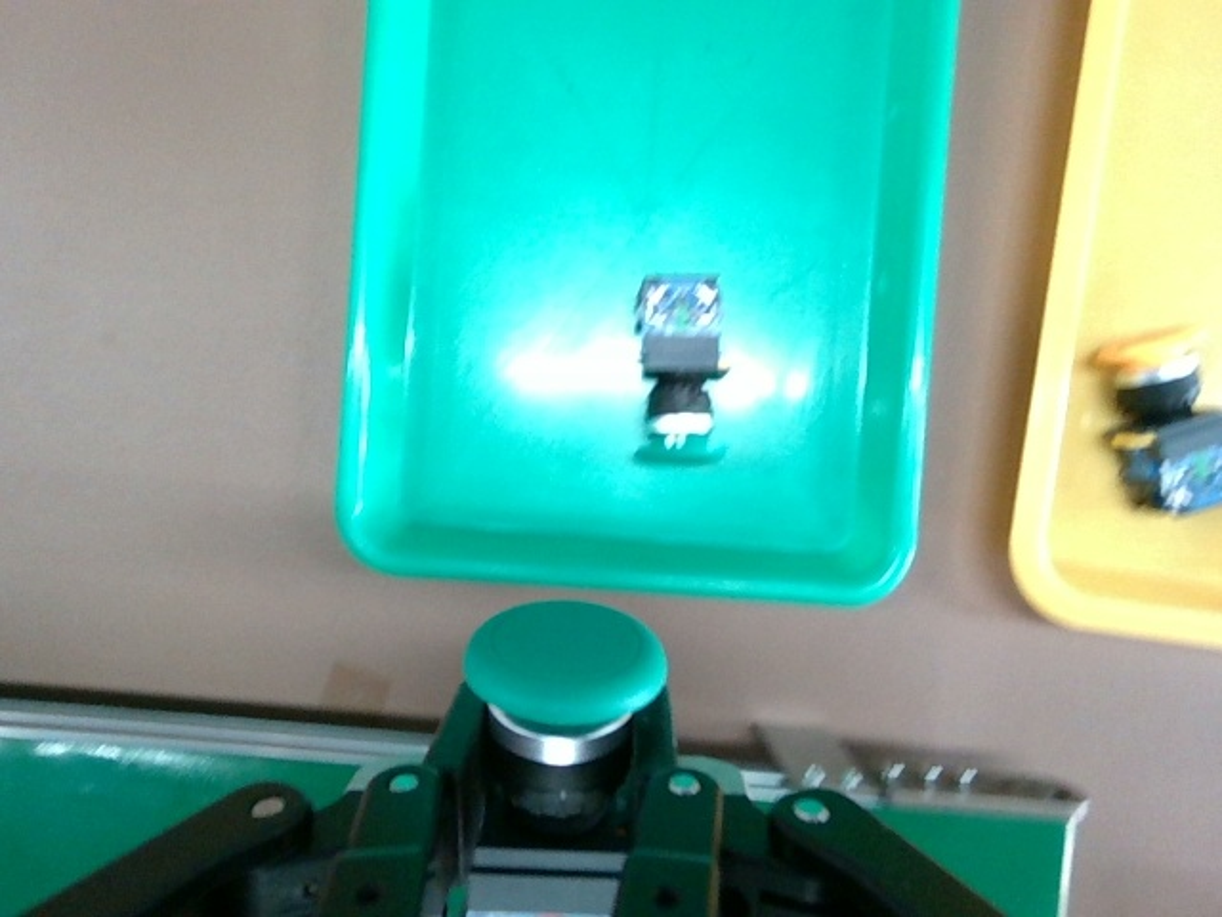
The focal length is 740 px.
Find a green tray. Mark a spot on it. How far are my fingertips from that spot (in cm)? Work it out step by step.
Where the fingertips would meet: at (567, 731), depth ~ 16.4 cm
Green tray: at (562, 151), depth ~ 34.0 cm
Ahead = object depth - fingertip depth = 34.0 - 16.4 = 17.6 cm
Right of the fingertips ~ -1.4 cm
Down from the fingertips ~ -20.3 cm
Straight-line distance = sqrt(ahead**2 + right**2 + down**2) = sqrt(17.6**2 + (-1.4)**2 + (-20.3)**2) = 26.9 cm
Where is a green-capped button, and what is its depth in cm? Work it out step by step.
Pixel: (566, 667)
Edge pixels: (464, 666), (665, 666)
Size in the image = 665 - 464 = 201 px
Real size ~ 3.6 cm
Depth = focal length * real size / size in the image = 740 * 3.6 / 201 = 13.3 cm
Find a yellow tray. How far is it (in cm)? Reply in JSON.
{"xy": [1100, 564], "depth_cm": 34.4}
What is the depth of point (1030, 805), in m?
0.28
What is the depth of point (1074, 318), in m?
0.32
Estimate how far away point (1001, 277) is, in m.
0.34
